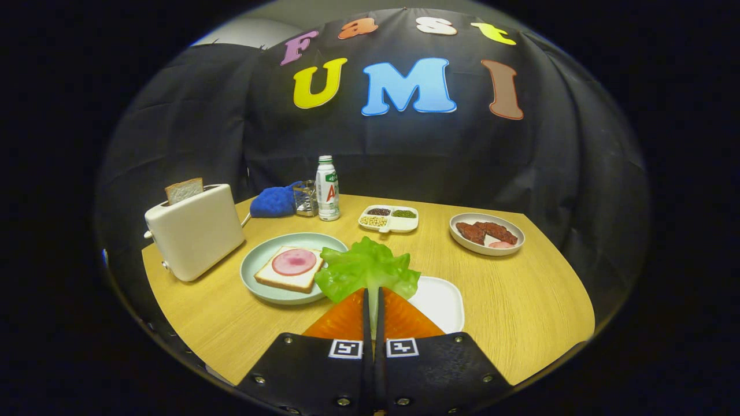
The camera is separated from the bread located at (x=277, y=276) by 0.263 m.
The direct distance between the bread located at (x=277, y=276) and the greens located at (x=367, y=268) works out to 0.182 m.
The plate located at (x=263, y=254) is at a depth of 0.324 m.
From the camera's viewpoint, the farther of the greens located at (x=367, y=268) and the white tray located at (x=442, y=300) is the white tray.
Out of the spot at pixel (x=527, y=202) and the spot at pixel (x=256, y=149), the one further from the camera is the spot at pixel (x=256, y=149).
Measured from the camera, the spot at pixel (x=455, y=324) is 0.186 m away.
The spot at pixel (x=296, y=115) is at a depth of 0.734 m.
